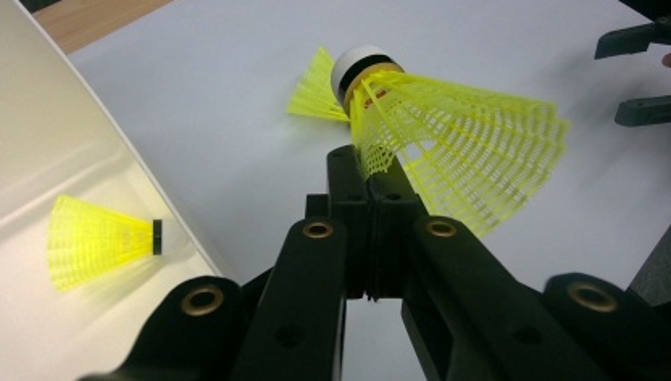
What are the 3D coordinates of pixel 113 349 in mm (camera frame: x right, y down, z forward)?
(-155, 111, 243)

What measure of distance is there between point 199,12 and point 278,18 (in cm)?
8.5

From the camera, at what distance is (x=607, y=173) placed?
1.095 feet

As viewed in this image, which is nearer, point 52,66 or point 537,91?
point 52,66

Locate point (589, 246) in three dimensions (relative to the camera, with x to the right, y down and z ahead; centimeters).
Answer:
(22.1, 4.8, 30.4)

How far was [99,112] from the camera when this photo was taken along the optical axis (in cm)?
27.0

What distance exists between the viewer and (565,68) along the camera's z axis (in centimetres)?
38.3

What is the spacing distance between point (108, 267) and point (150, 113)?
14.9 centimetres

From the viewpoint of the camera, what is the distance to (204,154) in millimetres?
308

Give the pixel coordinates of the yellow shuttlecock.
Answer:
[442, 147]

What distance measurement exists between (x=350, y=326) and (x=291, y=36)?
0.292 metres

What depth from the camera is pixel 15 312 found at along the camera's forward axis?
24.7 centimetres

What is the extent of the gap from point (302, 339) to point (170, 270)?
0.821ft

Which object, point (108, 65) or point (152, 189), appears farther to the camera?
point (108, 65)

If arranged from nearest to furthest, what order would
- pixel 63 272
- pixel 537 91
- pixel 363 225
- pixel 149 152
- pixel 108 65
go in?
pixel 363 225
pixel 63 272
pixel 149 152
pixel 108 65
pixel 537 91

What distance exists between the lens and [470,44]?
38.6 centimetres

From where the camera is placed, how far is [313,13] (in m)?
0.385

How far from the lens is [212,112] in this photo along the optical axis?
32.6cm
